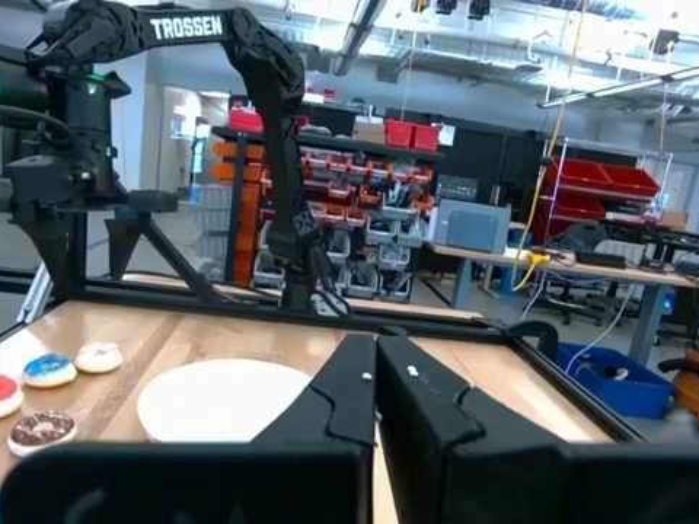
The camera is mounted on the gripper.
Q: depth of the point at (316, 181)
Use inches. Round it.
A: I'd say 94in.
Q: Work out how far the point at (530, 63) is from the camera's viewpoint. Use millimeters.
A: 4819mm or so.
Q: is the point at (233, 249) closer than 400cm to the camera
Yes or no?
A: Yes
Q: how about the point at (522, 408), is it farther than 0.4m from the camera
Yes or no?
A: Yes
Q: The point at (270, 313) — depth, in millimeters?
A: Looks like 759mm.
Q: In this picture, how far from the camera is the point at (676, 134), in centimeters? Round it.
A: About 500cm.
